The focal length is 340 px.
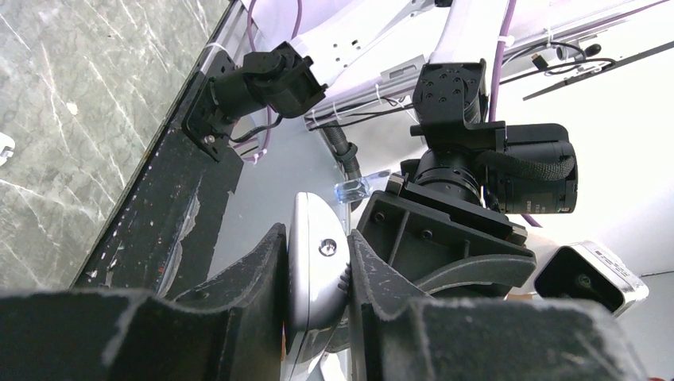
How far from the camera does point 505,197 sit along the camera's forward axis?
258 mm

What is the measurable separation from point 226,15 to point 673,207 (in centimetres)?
160.2

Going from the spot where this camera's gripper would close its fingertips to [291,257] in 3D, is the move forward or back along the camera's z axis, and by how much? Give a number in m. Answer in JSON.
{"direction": "back", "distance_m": 0.051}

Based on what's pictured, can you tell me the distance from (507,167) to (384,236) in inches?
4.82

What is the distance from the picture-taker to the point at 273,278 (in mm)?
93

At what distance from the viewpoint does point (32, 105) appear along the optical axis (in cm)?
26.3

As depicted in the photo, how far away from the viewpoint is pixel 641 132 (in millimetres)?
1034

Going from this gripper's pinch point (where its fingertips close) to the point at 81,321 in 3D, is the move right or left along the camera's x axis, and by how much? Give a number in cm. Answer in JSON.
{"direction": "left", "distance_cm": 1.9}

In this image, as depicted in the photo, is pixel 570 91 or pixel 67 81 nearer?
pixel 67 81

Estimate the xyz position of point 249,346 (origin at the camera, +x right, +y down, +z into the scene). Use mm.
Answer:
(-17, 30, 68)

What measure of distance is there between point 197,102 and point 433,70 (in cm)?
29.4

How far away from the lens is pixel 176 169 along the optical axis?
1.270ft

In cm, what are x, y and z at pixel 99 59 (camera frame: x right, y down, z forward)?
(-23.0, -13.0, 33.1)

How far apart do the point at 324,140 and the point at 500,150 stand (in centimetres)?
69.3

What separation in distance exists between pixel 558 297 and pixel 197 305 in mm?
217

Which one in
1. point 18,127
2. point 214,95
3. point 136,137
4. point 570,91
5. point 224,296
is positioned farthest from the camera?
point 570,91

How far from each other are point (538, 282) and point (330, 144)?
0.788m

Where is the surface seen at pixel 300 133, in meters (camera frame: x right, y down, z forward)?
(-0.082, -0.133, 0.777)

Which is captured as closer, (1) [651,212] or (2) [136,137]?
(2) [136,137]

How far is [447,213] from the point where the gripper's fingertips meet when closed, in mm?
90

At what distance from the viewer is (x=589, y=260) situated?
19.1cm

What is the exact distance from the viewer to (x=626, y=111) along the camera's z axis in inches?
38.96

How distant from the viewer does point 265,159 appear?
1.919 ft

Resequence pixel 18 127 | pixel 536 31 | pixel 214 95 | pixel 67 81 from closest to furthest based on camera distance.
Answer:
pixel 18 127 < pixel 67 81 < pixel 214 95 < pixel 536 31

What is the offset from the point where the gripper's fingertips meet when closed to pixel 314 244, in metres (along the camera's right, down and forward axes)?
(0.000, -0.003, -0.051)

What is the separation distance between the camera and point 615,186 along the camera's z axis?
3.939 feet

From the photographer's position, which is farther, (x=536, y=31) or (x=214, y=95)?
(x=536, y=31)
